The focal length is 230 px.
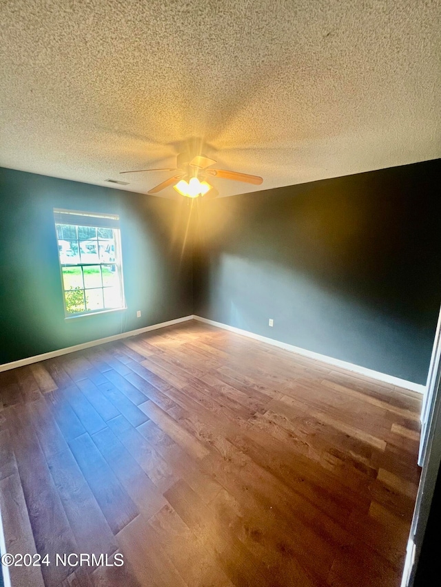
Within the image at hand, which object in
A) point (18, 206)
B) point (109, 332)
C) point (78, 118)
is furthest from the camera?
point (109, 332)

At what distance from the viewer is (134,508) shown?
4.51 ft

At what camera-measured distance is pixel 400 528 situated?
1.29m

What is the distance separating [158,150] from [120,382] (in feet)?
8.19

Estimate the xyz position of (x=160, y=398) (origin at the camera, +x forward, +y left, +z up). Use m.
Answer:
(2.38, 0.62, -1.09)

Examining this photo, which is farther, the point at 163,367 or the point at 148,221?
the point at 148,221

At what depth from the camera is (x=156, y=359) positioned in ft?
10.5

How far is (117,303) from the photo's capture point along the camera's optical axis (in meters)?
3.91

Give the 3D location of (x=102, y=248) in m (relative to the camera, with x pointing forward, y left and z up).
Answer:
(3.61, 1.87, 0.72)

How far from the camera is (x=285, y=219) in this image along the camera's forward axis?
3377 mm

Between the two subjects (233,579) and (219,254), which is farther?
(219,254)

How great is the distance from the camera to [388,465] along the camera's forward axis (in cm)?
167

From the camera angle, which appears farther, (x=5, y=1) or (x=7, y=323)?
(x=7, y=323)

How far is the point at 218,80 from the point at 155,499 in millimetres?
2481

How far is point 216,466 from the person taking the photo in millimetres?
1638

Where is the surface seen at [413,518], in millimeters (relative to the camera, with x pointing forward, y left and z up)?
(1242, -1054, -1228)

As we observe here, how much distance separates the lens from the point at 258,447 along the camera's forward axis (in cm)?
181

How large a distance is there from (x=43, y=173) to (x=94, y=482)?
341 cm

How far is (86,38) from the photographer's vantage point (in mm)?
987

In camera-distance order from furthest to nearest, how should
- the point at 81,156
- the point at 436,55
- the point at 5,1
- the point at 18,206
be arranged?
the point at 18,206 → the point at 81,156 → the point at 436,55 → the point at 5,1

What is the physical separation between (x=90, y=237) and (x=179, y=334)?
2135mm

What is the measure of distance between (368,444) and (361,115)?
96.8 inches

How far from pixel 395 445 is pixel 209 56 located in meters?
2.88
